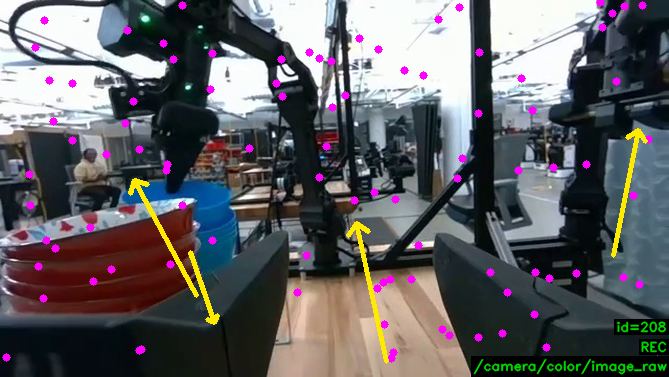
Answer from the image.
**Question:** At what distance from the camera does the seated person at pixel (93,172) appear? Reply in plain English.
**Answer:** Seen from the camera, the seated person at pixel (93,172) lies at a depth of 484.4 cm.

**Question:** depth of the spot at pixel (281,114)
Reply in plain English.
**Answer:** The spot at pixel (281,114) appears at a camera distance of 68.2 cm.

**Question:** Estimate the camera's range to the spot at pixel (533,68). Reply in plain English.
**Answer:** The distance between the lens and the spot at pixel (533,68) is 485.5 cm.

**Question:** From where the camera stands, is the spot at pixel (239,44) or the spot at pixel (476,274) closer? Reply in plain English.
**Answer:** Comparing the spot at pixel (239,44) and the spot at pixel (476,274), the smaller distance from the camera belongs to the spot at pixel (476,274).

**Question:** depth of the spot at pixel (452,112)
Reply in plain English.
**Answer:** The camera sees the spot at pixel (452,112) at a depth of 452.9 cm.

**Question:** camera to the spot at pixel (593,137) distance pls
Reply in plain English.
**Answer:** In this image, the depth of the spot at pixel (593,137) is roughly 71.7 cm.

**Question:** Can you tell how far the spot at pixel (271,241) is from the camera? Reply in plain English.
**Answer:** In this image, the depth of the spot at pixel (271,241) is roughly 9.7 cm.

